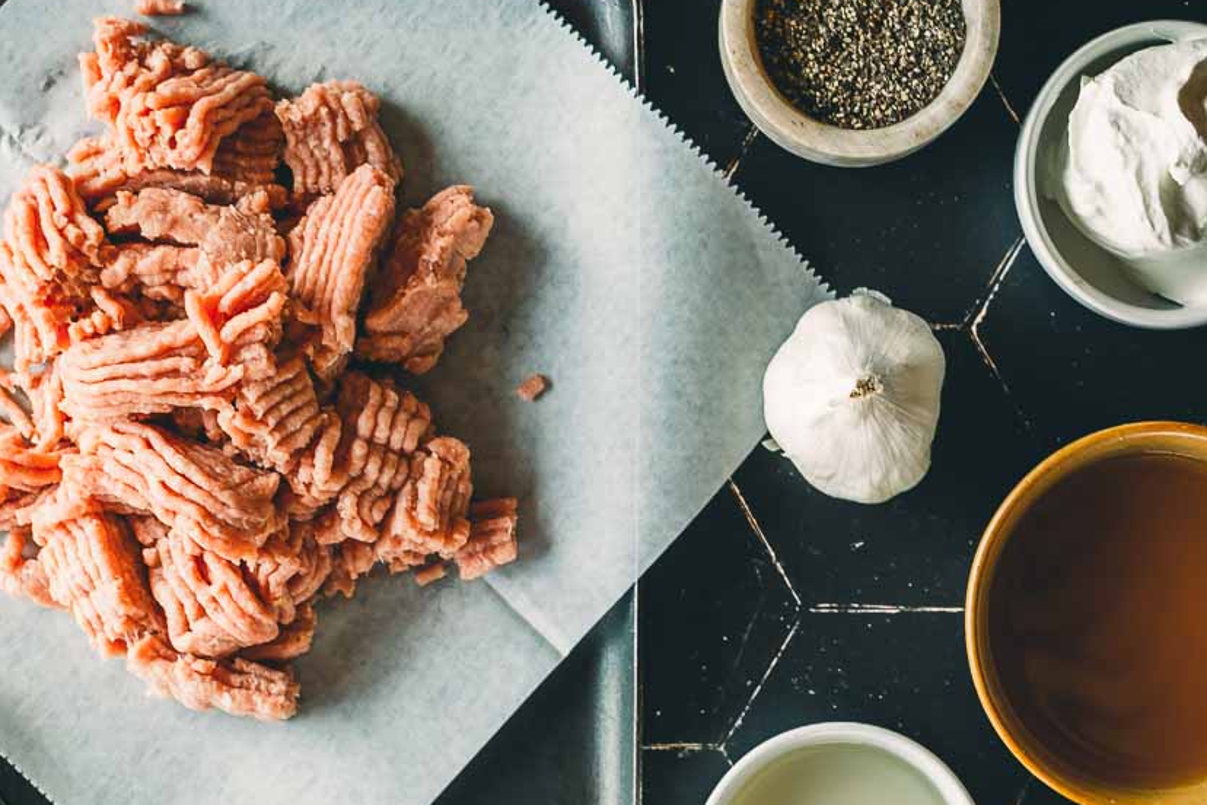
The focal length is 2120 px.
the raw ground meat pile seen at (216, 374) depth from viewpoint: 574mm.
